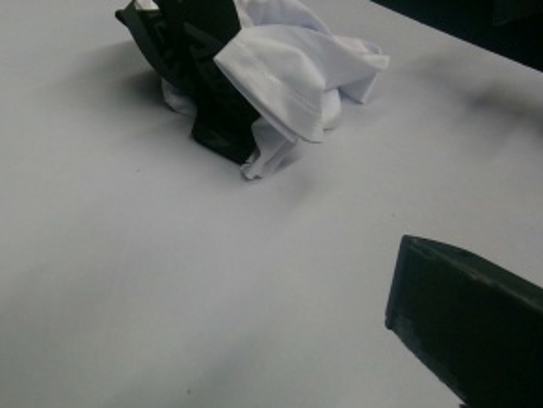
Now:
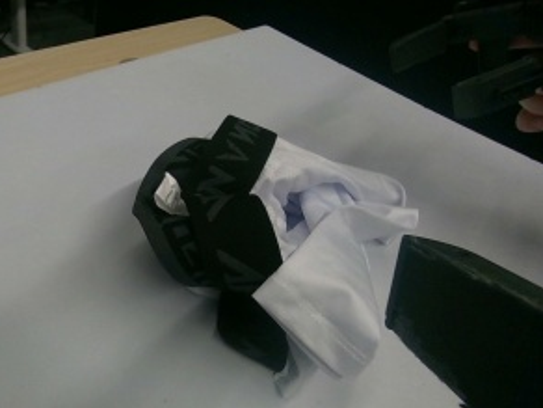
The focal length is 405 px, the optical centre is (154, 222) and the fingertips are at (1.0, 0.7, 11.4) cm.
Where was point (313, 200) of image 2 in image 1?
[284, 26]
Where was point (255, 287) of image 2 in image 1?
[217, 52]
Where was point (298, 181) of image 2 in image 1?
[270, 8]
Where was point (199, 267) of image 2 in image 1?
[169, 43]
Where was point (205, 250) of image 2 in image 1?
[173, 25]
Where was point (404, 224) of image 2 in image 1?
[377, 65]
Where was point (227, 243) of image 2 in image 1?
[193, 15]
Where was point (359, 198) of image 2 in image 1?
[330, 33]
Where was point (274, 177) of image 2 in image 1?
out of view
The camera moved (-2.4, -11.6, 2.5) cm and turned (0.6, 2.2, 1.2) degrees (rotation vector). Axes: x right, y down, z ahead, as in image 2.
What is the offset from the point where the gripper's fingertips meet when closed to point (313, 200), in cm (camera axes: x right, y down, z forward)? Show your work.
Match in image 1: (284, 26)
Lens distortion: small
Without the rotation = (284, 26) rotated by (-0.6, -2.2, -1.2) degrees = (262, 31)
Shift in y = 31 - 200 = -169 px
Pixels from centre = 31 - 222 = -191 px
Depth = (focal length * move down - pixels from centre * move ahead) / shift = (405 * (-11.6) - (-191) * 2.5) / (-169) = (-4698 - (-477.5)) / (-169) = -4220.5 / (-169) = 25.0 cm
Right of the camera = (x - centre x) * depth / focal length = (313 - 154) * 25.0 / 405 = 9.8 cm
Down from the camera = (y - centre y) * depth / focal length = (200 - 222) * 25.0 / 405 = -1.4 cm
Offset = (right, down, depth) - fingertips = (9.8, -1.4, 25.0) - (1.0, 0.7, 11.4) = (8.8, -2.1, 13.6) cm
Is that point where the fingertips would close? no
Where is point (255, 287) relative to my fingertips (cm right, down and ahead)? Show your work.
Match in image 1: (217, 52)
Lens distortion: small
Without the rotation = (217, 52) rotated by (-0.6, -2.2, -1.2) degrees = (197, 57)
Shift in y = 57 - 287 = -230 px
Pixels from centre = 57 - 222 = -165 px
Depth = (focal length * move down - pixels from centre * move ahead) / shift = (405 * (-11.6) - (-165) * 2.5) / (-230) = (-4698 - (-412.5)) / (-230) = -4285.5 / (-230) = 18.6 cm
Right of the camera = (x - centre x) * depth / focal length = (255 - 154) * 18.6 / 405 = 4.6 cm
Down from the camera = (y - centre y) * depth / focal length = (287 - 222) * 18.6 / 405 = 3.0 cm
Offset = (right, down, depth) - fingertips = (4.6, 3.0, 18.6) - (1.0, 0.7, 11.4) = (3.6, 2.3, 7.2) cm
Is that point where the fingertips would close? no
